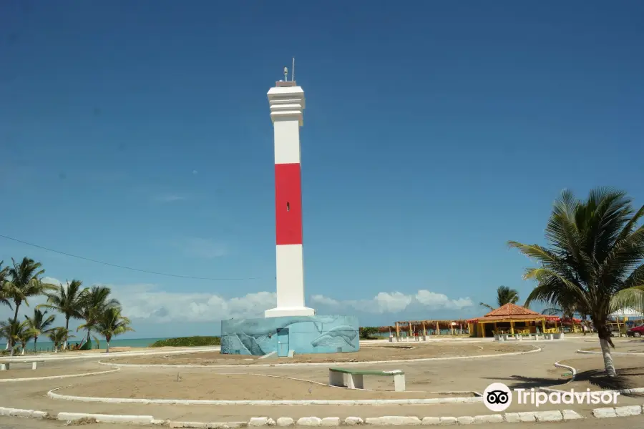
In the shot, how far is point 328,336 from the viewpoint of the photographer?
93.3ft

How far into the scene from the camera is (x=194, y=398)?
1252cm

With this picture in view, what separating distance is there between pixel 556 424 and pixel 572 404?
74.0 inches

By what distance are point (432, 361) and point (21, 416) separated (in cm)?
1670

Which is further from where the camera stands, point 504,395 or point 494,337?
point 494,337

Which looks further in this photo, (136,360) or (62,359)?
(62,359)

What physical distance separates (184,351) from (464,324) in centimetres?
3544

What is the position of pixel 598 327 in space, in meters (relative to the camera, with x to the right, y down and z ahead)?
(7.59, 3.09, 13.88)

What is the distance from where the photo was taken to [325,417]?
971cm

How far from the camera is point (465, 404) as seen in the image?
10.9 m

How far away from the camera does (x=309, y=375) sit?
1798cm

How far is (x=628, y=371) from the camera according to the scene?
15.3 meters

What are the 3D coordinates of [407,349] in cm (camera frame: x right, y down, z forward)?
(534, 842, 3161)

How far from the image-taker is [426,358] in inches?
951

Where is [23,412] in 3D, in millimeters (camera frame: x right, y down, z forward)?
(-6669, 4417, 11297)

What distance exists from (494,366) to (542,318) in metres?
32.7

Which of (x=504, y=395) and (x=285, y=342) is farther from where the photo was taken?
(x=285, y=342)

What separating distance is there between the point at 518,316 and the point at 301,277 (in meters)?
27.4

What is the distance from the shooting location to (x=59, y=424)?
10109 mm

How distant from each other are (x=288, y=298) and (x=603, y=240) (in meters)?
18.0

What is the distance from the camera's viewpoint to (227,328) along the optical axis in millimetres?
30438

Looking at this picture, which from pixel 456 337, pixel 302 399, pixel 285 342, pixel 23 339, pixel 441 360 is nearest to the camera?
pixel 302 399

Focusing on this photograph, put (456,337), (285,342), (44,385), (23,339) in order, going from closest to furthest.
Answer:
(44,385)
(285,342)
(23,339)
(456,337)
